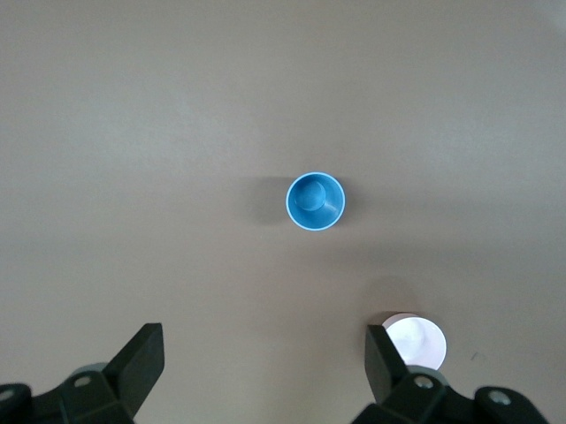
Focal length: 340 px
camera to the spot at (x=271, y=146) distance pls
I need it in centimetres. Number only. 57.6
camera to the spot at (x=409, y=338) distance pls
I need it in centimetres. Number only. 61.0
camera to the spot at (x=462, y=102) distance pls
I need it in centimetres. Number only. 57.1
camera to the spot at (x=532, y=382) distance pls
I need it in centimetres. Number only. 63.8
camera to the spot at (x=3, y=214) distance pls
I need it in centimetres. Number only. 58.2
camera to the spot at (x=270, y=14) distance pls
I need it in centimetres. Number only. 54.8
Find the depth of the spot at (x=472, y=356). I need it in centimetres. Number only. 63.0
